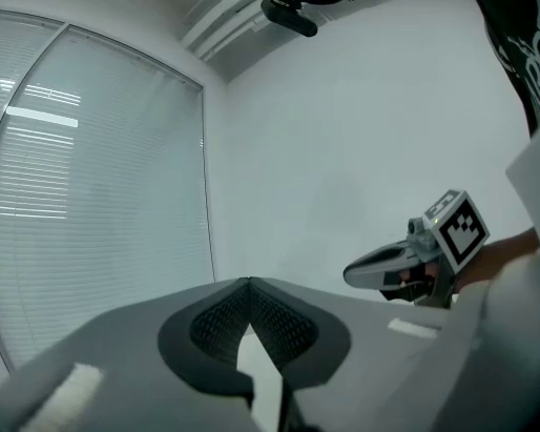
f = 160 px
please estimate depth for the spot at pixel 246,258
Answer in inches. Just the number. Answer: 43.5
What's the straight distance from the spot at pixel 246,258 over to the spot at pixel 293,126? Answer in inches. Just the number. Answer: 37.1
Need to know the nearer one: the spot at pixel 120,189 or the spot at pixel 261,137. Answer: spot at pixel 120,189
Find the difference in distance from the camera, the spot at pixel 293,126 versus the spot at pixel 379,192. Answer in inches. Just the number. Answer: 8.0
